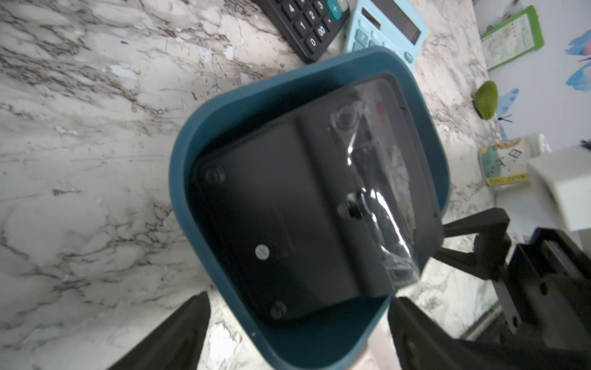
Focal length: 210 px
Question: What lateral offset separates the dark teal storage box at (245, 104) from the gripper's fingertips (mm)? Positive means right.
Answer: -28

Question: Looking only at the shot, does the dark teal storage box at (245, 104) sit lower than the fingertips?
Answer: no

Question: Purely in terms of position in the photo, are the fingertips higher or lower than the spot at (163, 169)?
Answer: lower

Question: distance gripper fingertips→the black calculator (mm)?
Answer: 243

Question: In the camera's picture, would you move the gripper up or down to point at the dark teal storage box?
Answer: up

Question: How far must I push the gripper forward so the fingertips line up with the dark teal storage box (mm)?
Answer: 55

